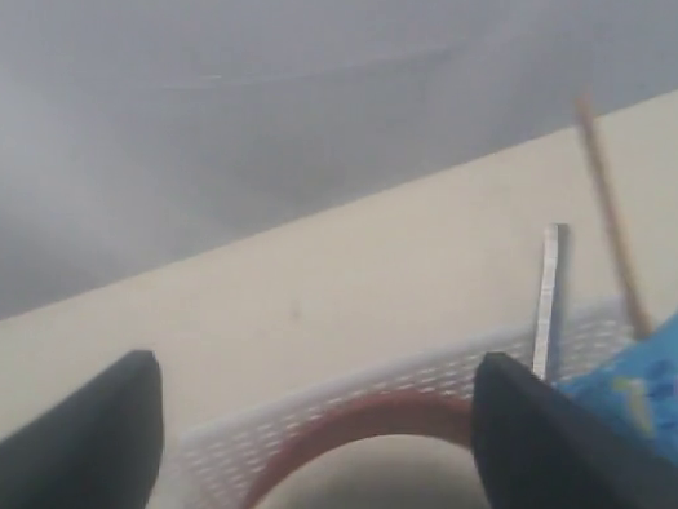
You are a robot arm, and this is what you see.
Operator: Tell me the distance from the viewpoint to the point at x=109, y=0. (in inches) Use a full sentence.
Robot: The camera's distance to the point at x=109, y=0 comes out to 19.8 inches.
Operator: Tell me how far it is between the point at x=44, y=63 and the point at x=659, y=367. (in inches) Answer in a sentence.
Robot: The real-world distance between the point at x=44, y=63 and the point at x=659, y=367 is approximately 19.5 inches.
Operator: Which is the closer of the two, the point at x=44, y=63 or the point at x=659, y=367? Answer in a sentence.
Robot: In the depth comparison of the point at x=44, y=63 and the point at x=659, y=367, the closer one is the point at x=659, y=367.
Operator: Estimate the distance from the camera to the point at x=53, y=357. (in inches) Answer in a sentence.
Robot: Measured from the camera, the point at x=53, y=357 is 16.5 inches away.
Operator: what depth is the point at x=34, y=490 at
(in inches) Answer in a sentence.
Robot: The camera sees the point at x=34, y=490 at a depth of 2.7 inches.
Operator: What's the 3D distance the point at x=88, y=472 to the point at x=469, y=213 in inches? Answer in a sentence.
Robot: The segment joining the point at x=88, y=472 and the point at x=469, y=213 has a length of 14.5 inches.
